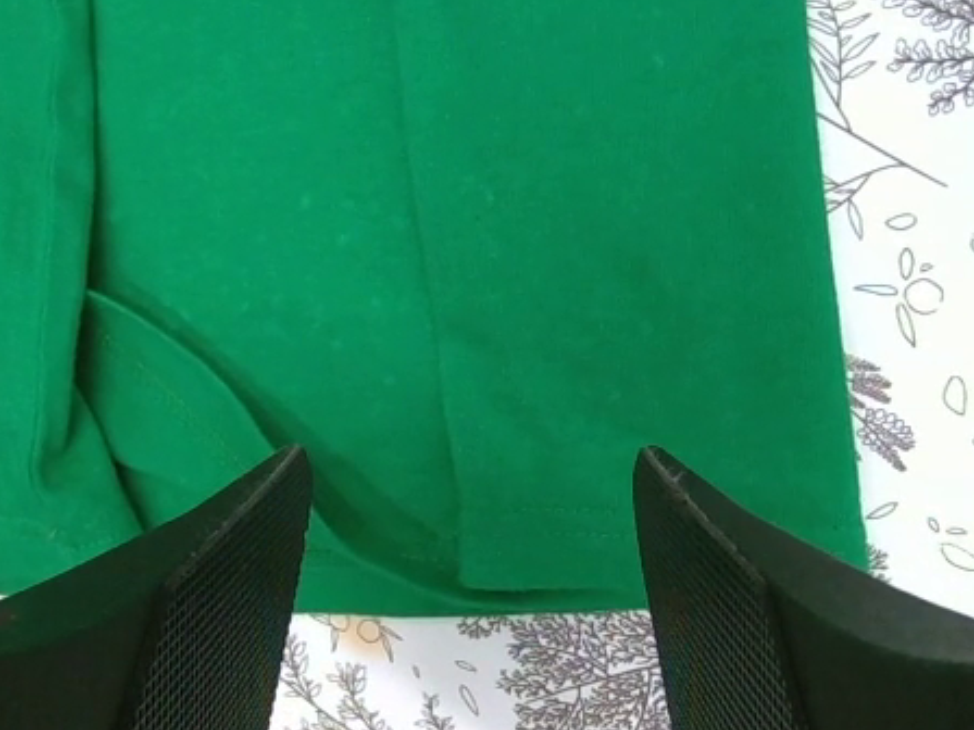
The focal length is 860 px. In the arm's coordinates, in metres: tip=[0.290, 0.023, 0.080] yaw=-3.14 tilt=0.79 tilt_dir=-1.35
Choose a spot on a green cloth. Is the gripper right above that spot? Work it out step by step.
Green cloth: at (381, 146)
Where the gripper would land: (528, 408)
Offset right in the picture ~ -0.038 m
Offset up in the picture ~ 0.065 m
Picture right, in the arm's axes = (cos(yaw), sin(yaw)) = (cos(-3.14), sin(-3.14)) = (-1.000, -0.002)
Picture up, in the arm's axes = (-sin(yaw), cos(yaw)) = (0.002, -1.000)
Move = offset right * picture right + offset up * picture up = -0.038 * (-1.000, -0.002) + 0.065 * (0.002, -1.000) = (0.038, -0.065) m
New position = tip + move = (0.290, 0.023) + (0.038, -0.065) = (0.328, -0.042) m
Distance to move = sqrt(0.038**2 + (-0.065)**2) = 0.075 m
Lined up (within 0.02 m)? 0.075 >= 0.02, so no
